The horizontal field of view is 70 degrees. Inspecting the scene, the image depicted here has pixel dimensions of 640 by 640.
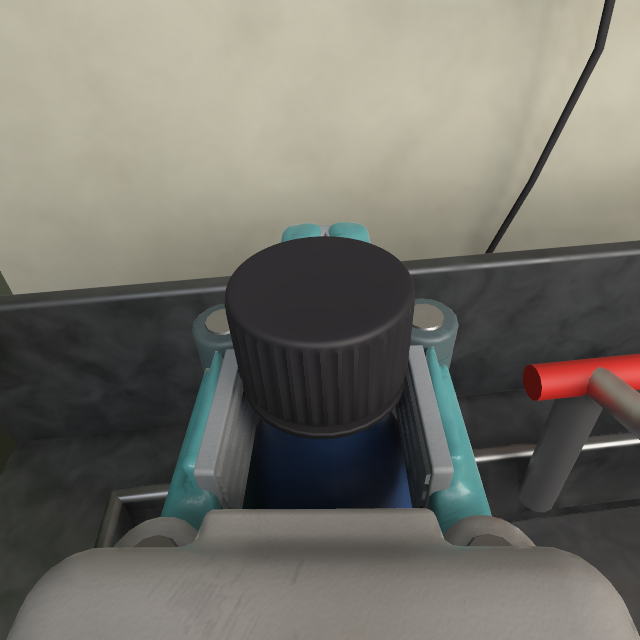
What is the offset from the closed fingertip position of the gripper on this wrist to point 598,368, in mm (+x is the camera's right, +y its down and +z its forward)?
(219, 51, 227)

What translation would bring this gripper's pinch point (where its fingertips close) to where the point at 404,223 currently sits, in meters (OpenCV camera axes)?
(0.235, -0.258, 1.141)

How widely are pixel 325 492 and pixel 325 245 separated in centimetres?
5.1

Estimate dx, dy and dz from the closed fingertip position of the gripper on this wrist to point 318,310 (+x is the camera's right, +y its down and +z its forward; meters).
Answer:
(-0.002, 0.011, -0.061)

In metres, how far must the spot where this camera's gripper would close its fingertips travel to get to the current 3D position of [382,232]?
1.187

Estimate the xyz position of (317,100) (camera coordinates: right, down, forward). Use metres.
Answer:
(-0.006, -0.510, 1.059)

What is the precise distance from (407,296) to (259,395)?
32 mm

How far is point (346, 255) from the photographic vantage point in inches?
3.45

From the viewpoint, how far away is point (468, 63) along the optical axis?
1044 millimetres

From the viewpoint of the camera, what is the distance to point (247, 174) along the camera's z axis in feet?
3.766

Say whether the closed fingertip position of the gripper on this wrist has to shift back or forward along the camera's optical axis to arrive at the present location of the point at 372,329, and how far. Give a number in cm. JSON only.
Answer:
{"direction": "back", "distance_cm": 6.5}

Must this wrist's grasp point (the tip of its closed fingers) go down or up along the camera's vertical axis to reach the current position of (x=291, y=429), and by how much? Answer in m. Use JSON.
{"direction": "down", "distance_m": 0.032}

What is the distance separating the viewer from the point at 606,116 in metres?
1.151

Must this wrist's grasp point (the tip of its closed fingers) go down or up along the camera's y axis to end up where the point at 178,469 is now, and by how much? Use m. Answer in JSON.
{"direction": "down", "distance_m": 0.040}

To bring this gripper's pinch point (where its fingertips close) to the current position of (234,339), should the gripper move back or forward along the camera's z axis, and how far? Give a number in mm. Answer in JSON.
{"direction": "back", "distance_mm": 56}

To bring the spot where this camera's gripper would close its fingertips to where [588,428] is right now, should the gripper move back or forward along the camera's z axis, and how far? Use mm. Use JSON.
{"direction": "forward", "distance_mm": 255}

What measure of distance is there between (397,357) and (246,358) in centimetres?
2.6

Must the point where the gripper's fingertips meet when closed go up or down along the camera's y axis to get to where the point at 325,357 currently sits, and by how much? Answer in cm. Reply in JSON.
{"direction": "down", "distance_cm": 1.8}

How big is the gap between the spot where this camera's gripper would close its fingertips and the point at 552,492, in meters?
0.428

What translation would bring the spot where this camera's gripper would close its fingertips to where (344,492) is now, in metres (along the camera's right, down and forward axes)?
(0.003, 0.049, -0.040)
